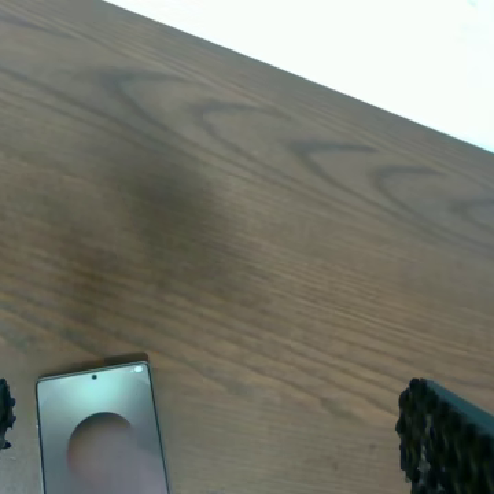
**Question:** how far left-right is the phone relative to the hand
Tell me briefly.
**Answer:** 7.1 cm left.

**Question:** How far does the TCP still need to travel forward to reach the level of the phone? Tell me briefly.
**Answer:** Approx. 14.3 cm.

